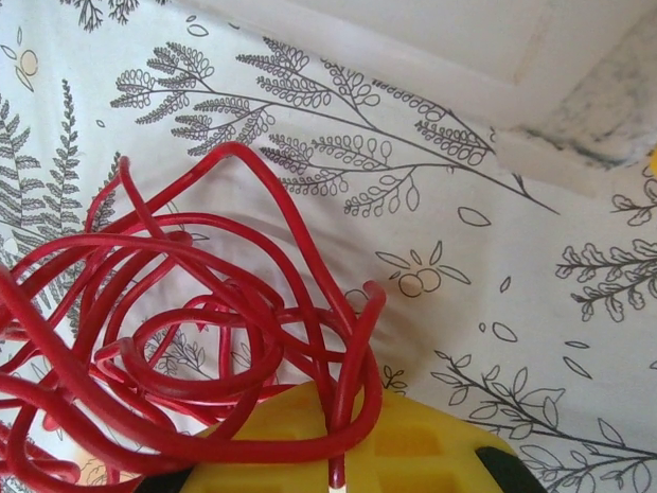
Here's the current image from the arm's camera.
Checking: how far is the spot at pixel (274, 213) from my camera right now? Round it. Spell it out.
ten centimetres
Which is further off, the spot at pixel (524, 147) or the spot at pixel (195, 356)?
the spot at pixel (195, 356)
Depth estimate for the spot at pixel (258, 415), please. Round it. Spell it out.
eight centimetres
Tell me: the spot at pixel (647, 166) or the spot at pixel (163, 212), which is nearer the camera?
the spot at pixel (647, 166)
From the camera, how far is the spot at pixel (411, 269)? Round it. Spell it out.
nine centimetres
